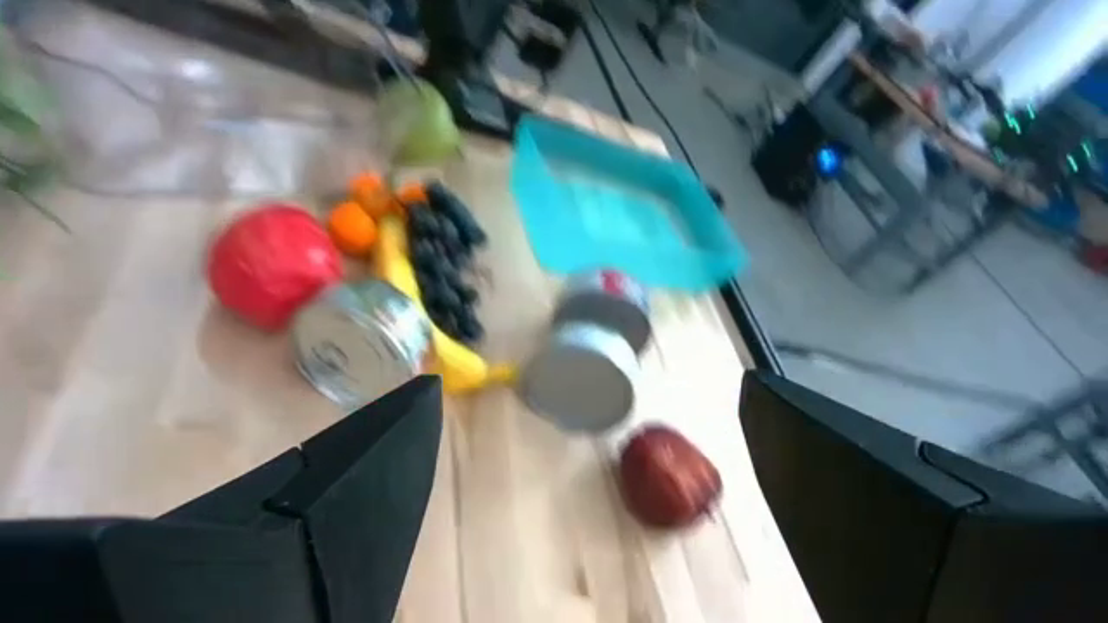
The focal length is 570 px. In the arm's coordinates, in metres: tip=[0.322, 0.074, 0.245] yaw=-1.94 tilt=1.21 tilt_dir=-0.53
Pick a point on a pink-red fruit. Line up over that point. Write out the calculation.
Pink-red fruit: pixel (269, 262)
Going straight down, the gripper lands: below the picture
Error right in the picture ≈ -0.118 m
Error up in the picture ≈ 0.197 m
Picture right, in the arm's axes = (cos(yaw), sin(yaw)) = (cos(-1.94), sin(-1.94)) = (-0.361, -0.933)
Picture up, in the arm's axes = (-sin(yaw), cos(yaw)) = (0.933, -0.361)
Move = error right * picture right + error up * picture up = -0.118 * (-0.361, -0.933) + 0.197 * (0.933, -0.361) = (0.226, 0.039) m
Goal = tip + move = (0.322, 0.074) + (0.226, 0.039) = (0.548, 0.113) m
Distance to move = sqrt(0.226^2 + 0.039^2) = 0.229 m
Lined up before moving (within 0.02 m)? 0.229 >= 0.02, so no
